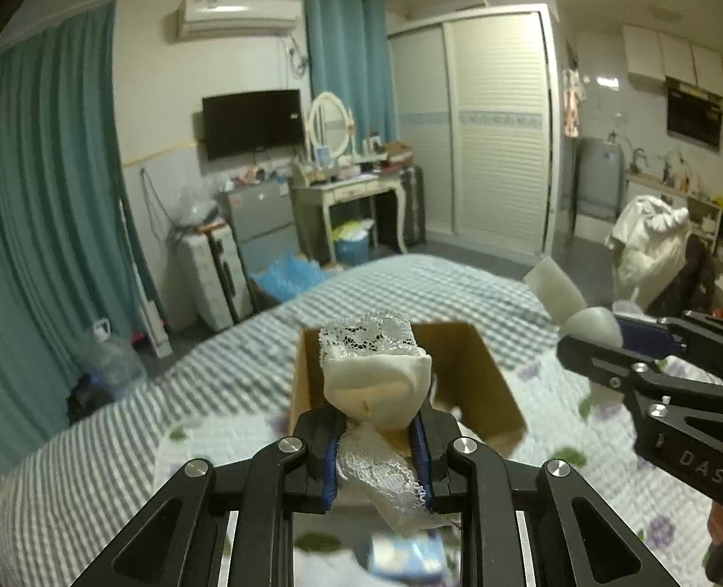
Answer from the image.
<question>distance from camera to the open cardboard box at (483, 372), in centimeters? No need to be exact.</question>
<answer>The open cardboard box at (483, 372) sits about 34 centimeters away.</answer>
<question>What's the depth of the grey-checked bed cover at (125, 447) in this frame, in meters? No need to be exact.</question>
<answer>Maybe 0.30 meters.</answer>
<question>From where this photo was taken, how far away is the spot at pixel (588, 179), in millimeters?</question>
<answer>Looks like 2359 millimeters.</answer>
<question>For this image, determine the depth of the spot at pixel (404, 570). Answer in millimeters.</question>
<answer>194 millimeters.</answer>
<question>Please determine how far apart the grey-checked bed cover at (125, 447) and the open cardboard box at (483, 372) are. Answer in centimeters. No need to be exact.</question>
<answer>Roughly 50 centimeters.</answer>
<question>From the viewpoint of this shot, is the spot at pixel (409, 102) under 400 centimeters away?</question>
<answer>yes</answer>
